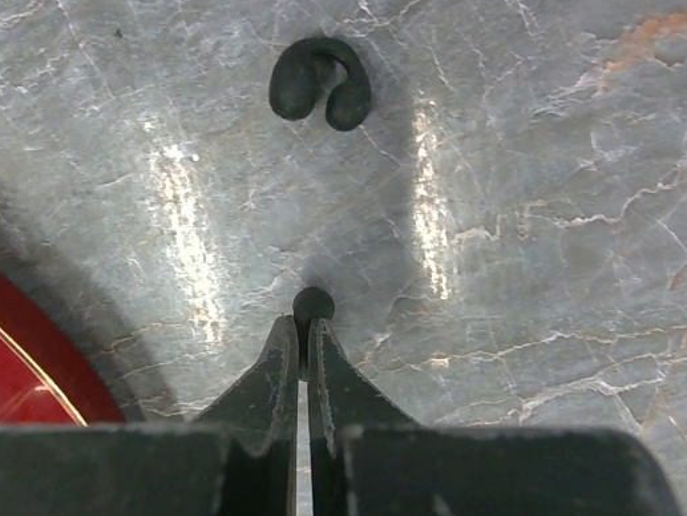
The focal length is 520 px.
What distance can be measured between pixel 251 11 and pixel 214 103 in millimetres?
26

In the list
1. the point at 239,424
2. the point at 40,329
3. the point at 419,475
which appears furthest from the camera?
the point at 40,329

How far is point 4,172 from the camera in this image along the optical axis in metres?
0.151

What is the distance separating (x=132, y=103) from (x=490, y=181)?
0.104 meters

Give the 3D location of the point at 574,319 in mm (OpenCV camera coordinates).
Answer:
(71, 19, 163)

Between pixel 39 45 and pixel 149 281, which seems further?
pixel 149 281

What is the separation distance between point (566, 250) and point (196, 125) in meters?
0.113

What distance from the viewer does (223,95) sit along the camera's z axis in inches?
5.60

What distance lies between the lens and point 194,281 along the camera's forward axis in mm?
162

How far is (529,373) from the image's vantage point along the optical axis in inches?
6.69

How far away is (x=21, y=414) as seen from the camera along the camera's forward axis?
17.8cm

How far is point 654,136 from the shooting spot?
0.144 meters

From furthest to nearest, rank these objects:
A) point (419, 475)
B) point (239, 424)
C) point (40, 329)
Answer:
point (40, 329)
point (239, 424)
point (419, 475)

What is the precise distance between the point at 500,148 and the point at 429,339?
0.204ft

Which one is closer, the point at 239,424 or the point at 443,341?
the point at 239,424

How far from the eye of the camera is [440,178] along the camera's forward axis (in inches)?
5.87

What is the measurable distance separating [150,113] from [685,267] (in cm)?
16.1

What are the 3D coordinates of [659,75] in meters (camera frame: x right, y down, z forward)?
(0.082, -0.048, 0.139)

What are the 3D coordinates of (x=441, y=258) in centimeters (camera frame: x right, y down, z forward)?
(2.9, 0.0, 15.7)

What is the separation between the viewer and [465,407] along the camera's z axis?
0.175m

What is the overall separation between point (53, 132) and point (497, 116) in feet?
0.415

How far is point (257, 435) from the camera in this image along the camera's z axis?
7.0 cm

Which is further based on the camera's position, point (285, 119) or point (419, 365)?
point (419, 365)
